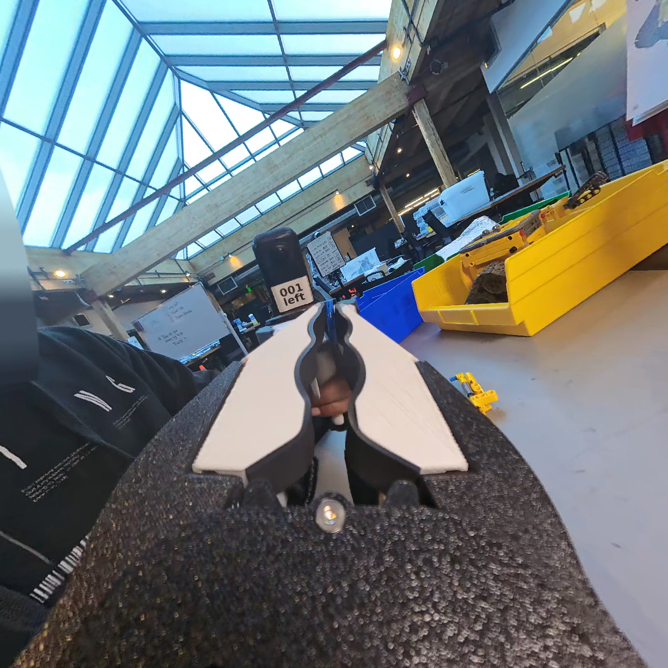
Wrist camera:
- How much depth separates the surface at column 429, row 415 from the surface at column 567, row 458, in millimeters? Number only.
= 108
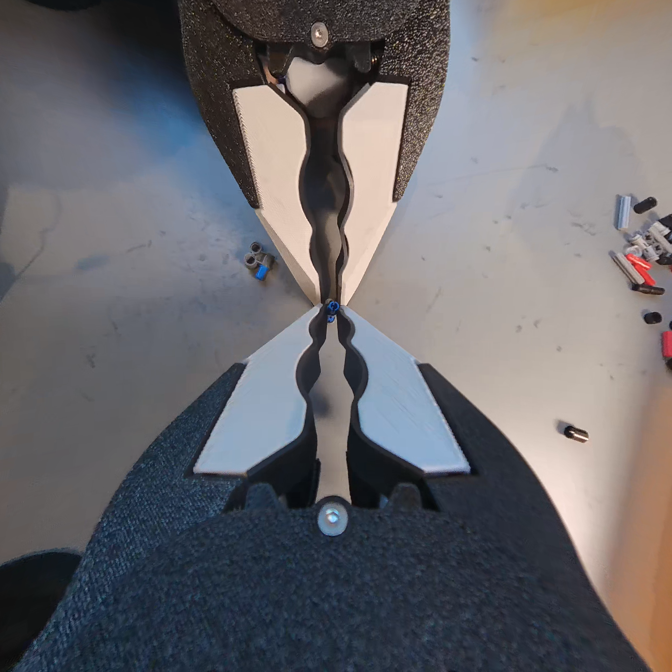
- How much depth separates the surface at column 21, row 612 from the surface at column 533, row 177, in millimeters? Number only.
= 65
